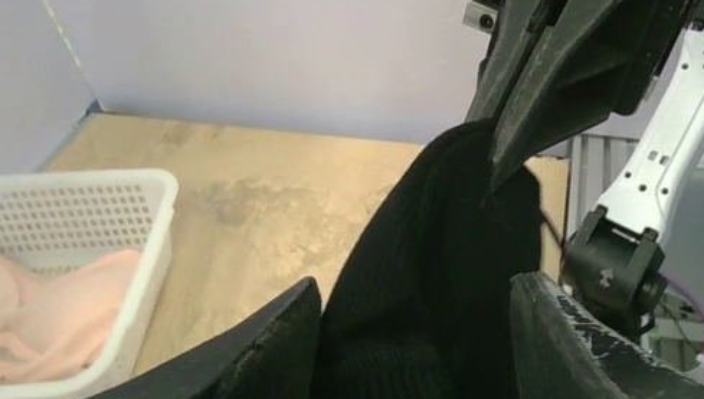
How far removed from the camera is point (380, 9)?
2.475ft

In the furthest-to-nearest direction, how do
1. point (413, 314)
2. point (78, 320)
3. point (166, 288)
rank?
1. point (166, 288)
2. point (78, 320)
3. point (413, 314)

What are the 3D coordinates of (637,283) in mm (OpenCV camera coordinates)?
(233, 69, 477)

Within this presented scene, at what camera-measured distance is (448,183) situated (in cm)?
15.7

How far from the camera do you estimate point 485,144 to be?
169 millimetres

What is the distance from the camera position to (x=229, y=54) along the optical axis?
882mm

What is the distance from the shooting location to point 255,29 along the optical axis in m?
0.839

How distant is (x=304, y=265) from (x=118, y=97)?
477mm

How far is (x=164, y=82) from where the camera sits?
3.156 feet

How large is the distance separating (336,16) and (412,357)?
69.9 cm

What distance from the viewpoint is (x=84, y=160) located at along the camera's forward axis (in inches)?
36.30

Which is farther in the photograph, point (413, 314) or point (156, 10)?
point (156, 10)

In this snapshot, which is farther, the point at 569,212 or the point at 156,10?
the point at 156,10

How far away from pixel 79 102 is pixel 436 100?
0.548 meters

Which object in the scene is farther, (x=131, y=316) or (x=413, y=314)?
(x=131, y=316)

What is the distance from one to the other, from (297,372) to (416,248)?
0.043 meters

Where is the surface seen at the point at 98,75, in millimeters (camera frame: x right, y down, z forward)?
(-374, -187, 998)

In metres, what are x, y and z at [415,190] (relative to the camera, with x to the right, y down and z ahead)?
(0.016, -0.002, 0.149)

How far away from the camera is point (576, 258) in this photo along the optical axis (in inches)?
20.06

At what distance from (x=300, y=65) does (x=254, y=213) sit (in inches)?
8.38

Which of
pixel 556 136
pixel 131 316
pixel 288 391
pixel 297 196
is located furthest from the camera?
pixel 297 196

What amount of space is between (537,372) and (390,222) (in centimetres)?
5.0

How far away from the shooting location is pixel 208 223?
0.798 meters
